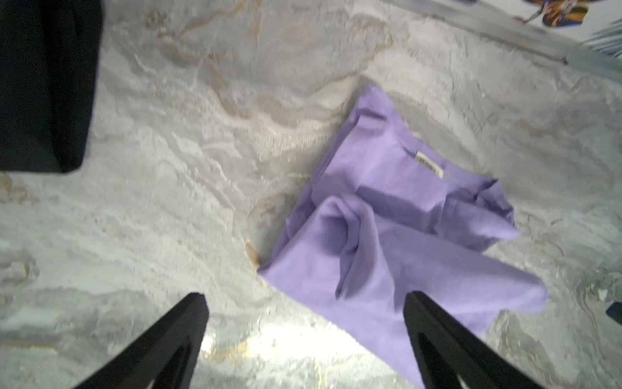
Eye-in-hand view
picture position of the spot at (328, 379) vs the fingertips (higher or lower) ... lower
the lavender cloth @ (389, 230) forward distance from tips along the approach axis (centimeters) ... 10.4
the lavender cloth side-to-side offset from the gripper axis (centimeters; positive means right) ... +8.0
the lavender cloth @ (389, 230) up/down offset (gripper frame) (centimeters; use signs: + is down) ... +4.3
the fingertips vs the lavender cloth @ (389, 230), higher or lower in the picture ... lower
